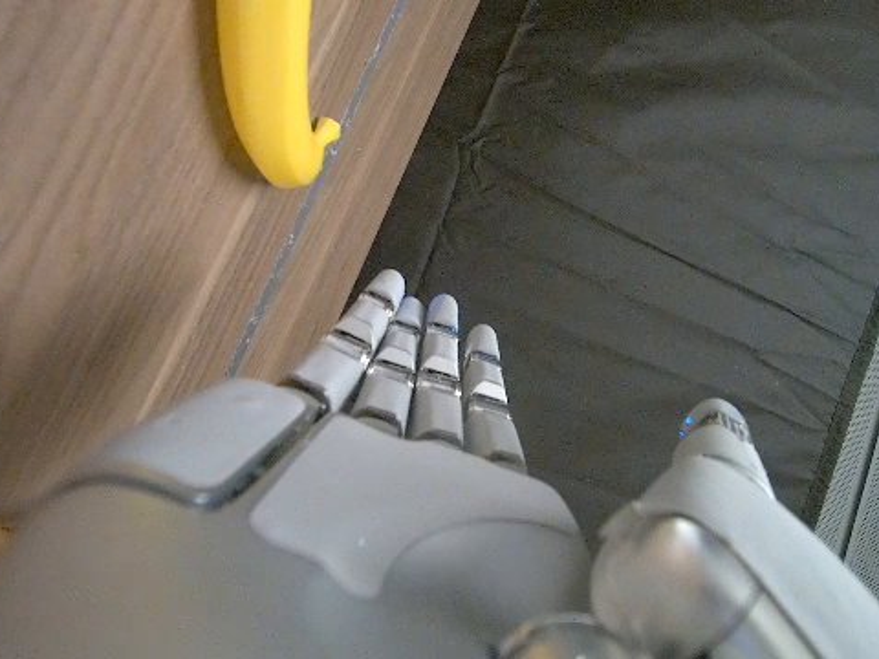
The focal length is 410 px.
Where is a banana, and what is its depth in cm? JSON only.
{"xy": [260, 74], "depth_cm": 18.1}
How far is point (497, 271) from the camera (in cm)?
63.2
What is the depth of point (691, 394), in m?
0.676
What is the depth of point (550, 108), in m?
0.645
